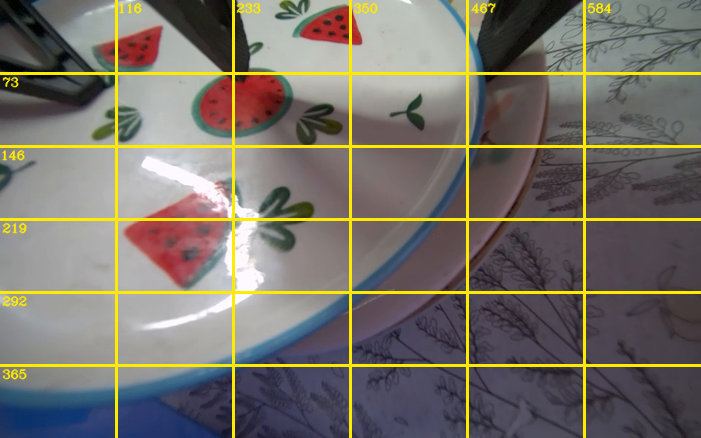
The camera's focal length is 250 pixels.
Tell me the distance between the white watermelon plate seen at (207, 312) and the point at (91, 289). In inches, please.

1.4

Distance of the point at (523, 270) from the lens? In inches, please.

3.5

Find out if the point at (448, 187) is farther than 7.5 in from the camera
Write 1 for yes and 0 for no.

0

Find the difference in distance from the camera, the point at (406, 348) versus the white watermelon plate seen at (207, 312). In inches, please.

1.3

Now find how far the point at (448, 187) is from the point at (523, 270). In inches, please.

1.7

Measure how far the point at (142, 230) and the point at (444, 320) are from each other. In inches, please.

4.2

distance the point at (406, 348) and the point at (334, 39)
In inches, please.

5.1

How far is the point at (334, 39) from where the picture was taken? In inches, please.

4.6

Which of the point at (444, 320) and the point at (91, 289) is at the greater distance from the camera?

point at (444, 320)

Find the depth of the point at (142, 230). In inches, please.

3.0

